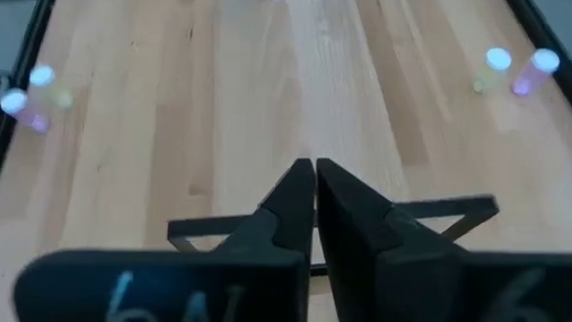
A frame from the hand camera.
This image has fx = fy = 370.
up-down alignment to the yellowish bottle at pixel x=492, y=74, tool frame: Down by 5.2 centimeters.
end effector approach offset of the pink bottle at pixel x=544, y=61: 31.9 centimeters.
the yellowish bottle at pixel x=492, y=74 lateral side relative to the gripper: Right.
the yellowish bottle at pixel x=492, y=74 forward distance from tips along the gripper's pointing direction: 33.2 centimeters.
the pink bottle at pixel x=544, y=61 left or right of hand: Right.
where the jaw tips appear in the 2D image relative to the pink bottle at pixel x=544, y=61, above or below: Below.
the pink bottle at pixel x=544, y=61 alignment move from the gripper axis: Right by 30.1 centimeters / down by 3.4 centimeters.
